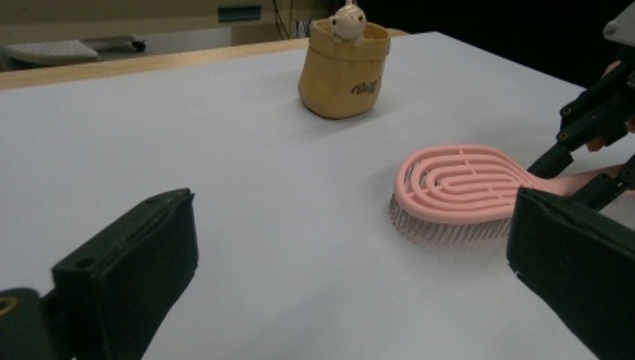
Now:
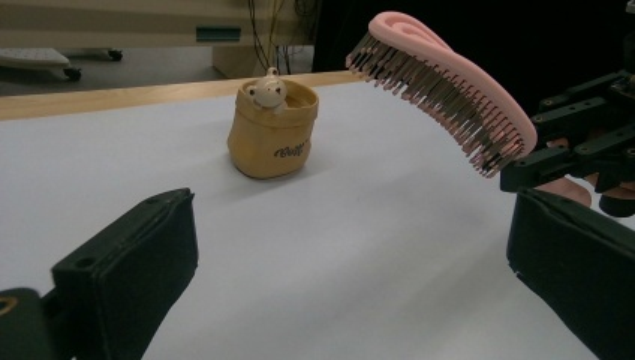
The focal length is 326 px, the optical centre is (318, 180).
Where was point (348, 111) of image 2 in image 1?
[399, 62]
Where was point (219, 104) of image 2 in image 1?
[276, 58]
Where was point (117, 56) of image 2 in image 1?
[140, 46]
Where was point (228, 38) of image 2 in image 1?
[249, 16]
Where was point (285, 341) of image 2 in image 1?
[401, 252]
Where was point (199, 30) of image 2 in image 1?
[222, 10]
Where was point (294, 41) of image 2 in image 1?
[314, 15]
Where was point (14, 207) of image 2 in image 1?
[119, 147]
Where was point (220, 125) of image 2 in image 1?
[282, 76]
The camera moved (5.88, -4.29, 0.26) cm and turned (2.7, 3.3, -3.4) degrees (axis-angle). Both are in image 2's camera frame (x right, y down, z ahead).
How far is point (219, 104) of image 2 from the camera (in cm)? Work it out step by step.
Same point in image 1: (276, 58)
Lens distortion: small
With the camera's turn undone = (276, 58) rotated by (-2.7, -3.3, 3.4) degrees = (264, 71)
Disparity in x = 264 − 219 = 45 px
Pixels from centre = 264 − 318 = -54 px
Depth = (focal length × move right − pixels from centre × move ahead) ÷ disparity = (326 × 5.88 − (-54) × 0.26) ÷ 45 = (1916.88 − (-14.04)) ÷ 45 = 1930.92 ÷ 45 = 42.9 cm
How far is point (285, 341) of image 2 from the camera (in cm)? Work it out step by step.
Same point in image 1: (401, 252)
Lens distortion: small
With the camera's turn undone = (401, 252) rotated by (-2.7, -3.3, 3.4) degrees = (377, 272)
Disparity in x = 377 − 285 = 92 px
Pixels from centre = 377 − 318 = 59 px
Depth = (focal length × move right − pixels from centre × move ahead) ÷ disparity = (326 × 5.88 − 59 × 0.26) ÷ 92 = (1916.88 − 15.34) ÷ 92 = 1901.54 ÷ 92 = 20.7 cm
